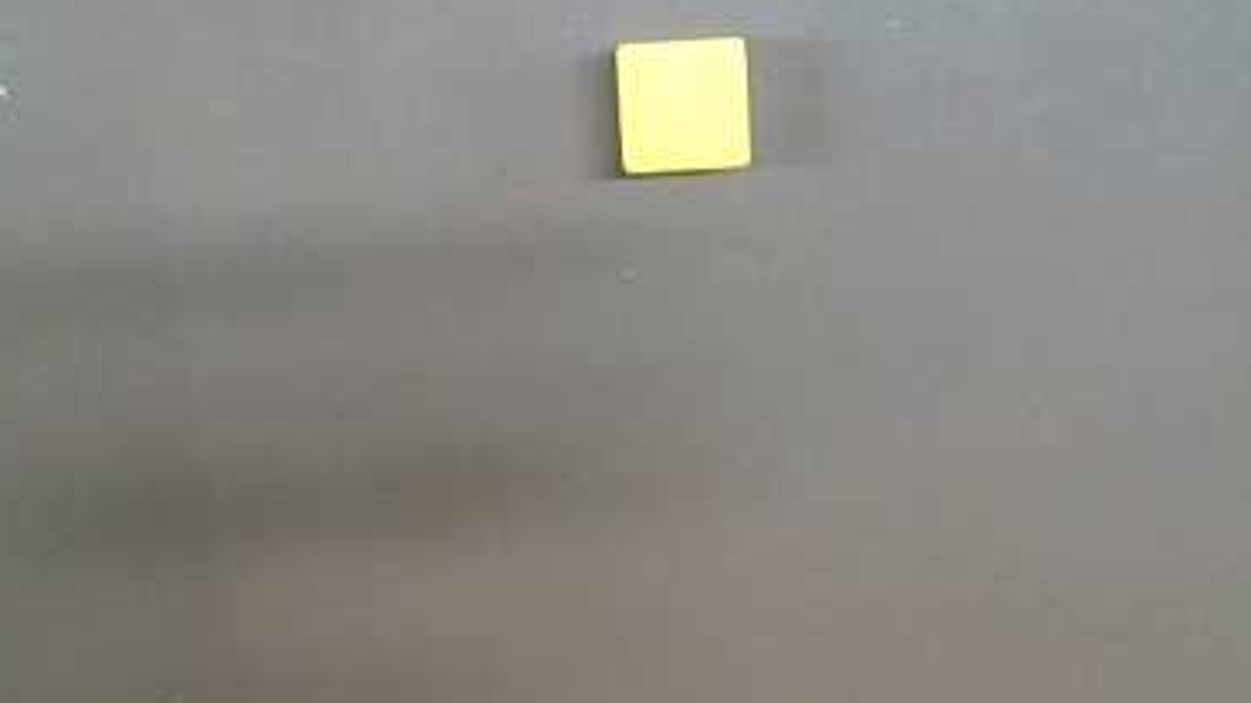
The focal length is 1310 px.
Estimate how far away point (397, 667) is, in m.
0.615
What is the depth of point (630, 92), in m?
0.501
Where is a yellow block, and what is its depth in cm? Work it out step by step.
Location: (677, 92)
Opposite edges: (618, 110), (750, 103)
Apparent span = √((750 − 618)² + (110 − 103)²) = 132 px
Physical span ≈ 5.0 cm
Depth = focal length × physical span ÷ apparent span = 1310 × 5.0 ÷ 132 = 49.6 cm
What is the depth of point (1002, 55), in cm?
53.9
